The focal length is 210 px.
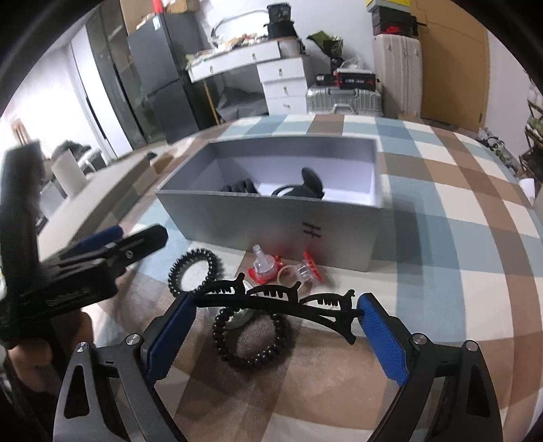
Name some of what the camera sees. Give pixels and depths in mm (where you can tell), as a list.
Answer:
- gray box [272,217]: 137 mm
- long black hair clip [282,298]

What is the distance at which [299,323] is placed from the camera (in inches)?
5.22

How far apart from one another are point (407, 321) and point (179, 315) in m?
0.140

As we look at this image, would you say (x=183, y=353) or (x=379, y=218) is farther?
(x=183, y=353)

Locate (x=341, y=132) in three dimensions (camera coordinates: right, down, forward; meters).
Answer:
(0.110, -0.179, 0.317)

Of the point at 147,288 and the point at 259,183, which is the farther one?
the point at 259,183

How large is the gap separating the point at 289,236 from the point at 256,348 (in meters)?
0.081

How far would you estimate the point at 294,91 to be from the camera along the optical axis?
1.256m

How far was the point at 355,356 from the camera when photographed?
0.360 feet

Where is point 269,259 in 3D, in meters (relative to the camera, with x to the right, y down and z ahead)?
(-0.006, 0.017, 0.153)

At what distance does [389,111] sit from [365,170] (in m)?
1.369

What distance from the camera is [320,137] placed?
0.572 ft

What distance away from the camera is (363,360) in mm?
107

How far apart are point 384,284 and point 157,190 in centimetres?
20.3

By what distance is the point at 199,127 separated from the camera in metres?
1.654

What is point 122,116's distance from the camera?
1.698 meters

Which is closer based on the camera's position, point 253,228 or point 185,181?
point 253,228

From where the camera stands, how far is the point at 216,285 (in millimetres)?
114
